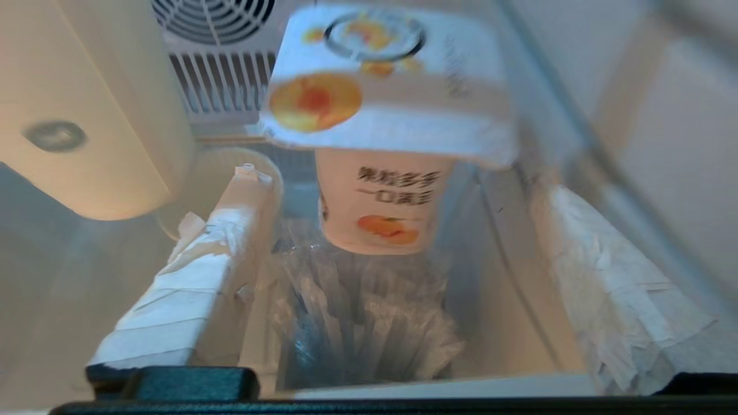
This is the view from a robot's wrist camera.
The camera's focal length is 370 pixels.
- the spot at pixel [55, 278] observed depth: 27.8 centimetres
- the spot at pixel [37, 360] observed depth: 25.2 centimetres
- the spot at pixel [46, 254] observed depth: 27.2 centimetres
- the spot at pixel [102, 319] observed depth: 26.9 centimetres
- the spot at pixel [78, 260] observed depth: 29.1 centimetres
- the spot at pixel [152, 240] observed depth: 30.4 centimetres
